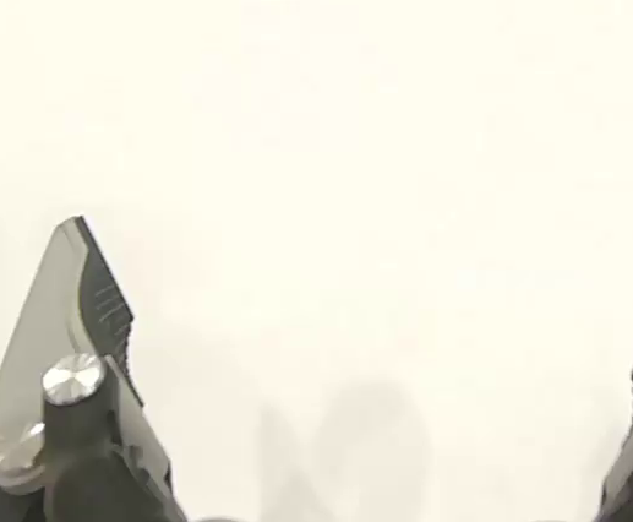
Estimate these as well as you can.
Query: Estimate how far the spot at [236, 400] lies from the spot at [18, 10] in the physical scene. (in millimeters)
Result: They're about 272mm apart.
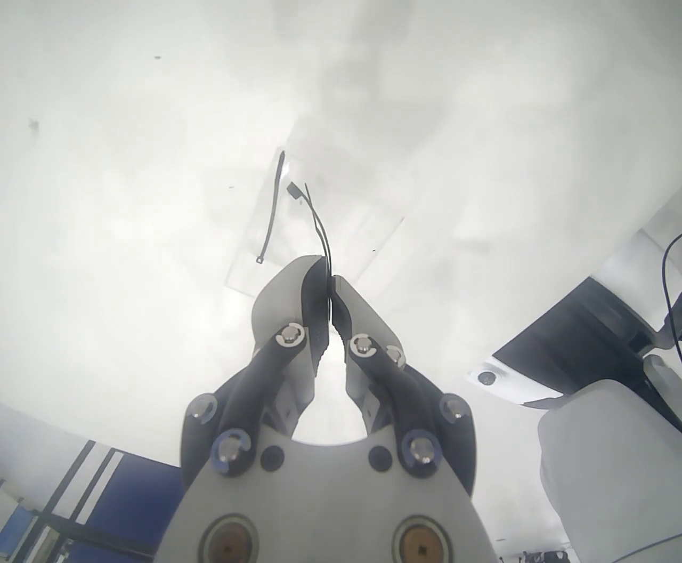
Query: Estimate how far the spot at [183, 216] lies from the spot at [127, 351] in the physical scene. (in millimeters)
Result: They're about 190mm apart.
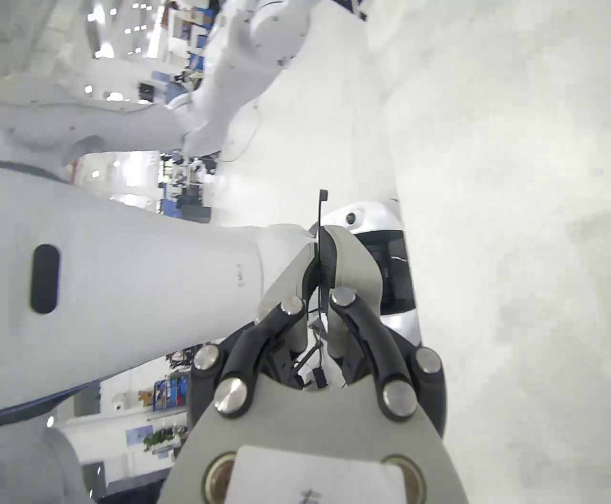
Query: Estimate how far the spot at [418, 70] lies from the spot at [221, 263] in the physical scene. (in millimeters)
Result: They're about 401mm apart.
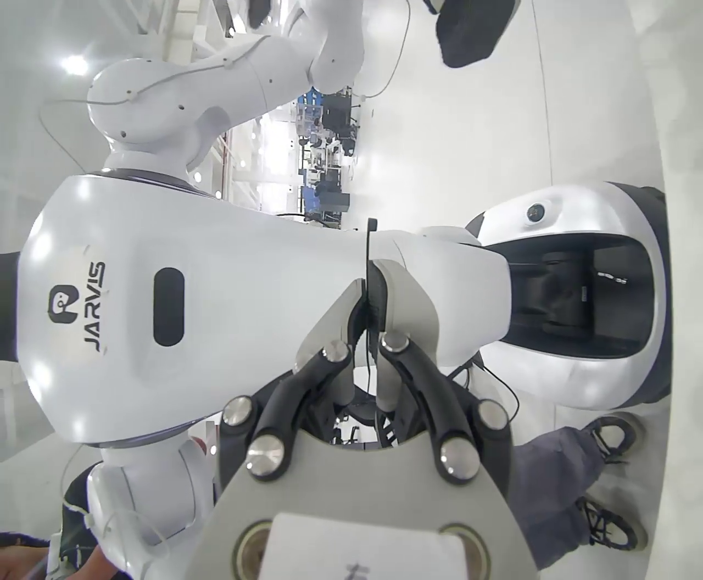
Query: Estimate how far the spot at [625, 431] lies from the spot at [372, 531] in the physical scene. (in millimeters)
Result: They're about 1041mm apart.
